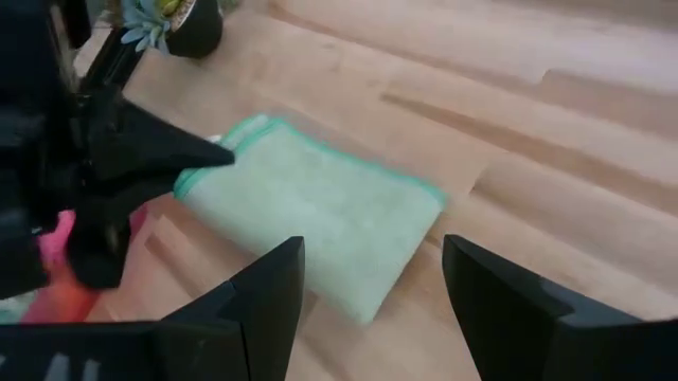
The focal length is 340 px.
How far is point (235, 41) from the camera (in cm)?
43.1
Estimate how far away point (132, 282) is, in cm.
39.9
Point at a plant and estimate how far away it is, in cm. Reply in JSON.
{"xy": [146, 24], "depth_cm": 36.8}
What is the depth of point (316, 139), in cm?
34.0
